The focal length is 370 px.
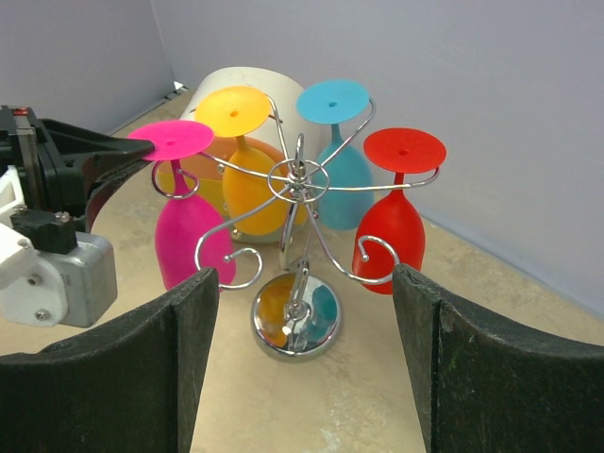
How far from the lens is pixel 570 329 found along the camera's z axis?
60.1 cm

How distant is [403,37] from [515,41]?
0.155 meters

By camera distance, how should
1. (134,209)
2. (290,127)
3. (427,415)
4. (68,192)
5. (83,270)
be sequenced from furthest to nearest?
(134,209) → (290,127) → (68,192) → (83,270) → (427,415)

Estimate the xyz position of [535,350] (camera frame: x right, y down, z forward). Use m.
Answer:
(0.039, 0.020, 0.062)

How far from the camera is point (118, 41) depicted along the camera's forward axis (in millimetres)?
811

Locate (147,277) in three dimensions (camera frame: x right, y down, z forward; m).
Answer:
(-0.278, 0.080, 0.638)

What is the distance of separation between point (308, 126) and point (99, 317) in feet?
1.457

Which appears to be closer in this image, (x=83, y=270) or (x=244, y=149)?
(x=83, y=270)

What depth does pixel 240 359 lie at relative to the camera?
56.2 cm

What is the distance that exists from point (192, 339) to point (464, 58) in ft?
1.784

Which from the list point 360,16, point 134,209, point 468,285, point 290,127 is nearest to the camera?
point 290,127

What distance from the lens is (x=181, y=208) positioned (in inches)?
13.69

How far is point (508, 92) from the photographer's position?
503mm

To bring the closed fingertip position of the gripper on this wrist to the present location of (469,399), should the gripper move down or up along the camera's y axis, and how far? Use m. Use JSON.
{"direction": "down", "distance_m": 0.021}

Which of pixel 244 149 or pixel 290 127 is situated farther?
pixel 290 127

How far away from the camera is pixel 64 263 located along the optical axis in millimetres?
163

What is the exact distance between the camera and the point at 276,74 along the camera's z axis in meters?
0.569

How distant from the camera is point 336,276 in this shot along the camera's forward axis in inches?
25.53

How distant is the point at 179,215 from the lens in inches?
13.76

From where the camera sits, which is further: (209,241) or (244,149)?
(244,149)

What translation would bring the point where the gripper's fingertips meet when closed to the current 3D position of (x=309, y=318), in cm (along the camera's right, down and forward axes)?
(0.2, 12.0, 43.1)

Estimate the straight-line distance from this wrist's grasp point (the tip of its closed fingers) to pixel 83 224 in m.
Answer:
0.149

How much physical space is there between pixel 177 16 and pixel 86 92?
264mm

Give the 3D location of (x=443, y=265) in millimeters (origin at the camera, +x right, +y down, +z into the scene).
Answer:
(243, 62, 667)

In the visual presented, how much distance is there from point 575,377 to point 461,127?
59.9 cm

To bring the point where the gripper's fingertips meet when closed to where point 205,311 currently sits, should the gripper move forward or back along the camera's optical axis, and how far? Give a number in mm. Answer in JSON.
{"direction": "back", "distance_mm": 21}

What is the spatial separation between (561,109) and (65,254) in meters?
0.564
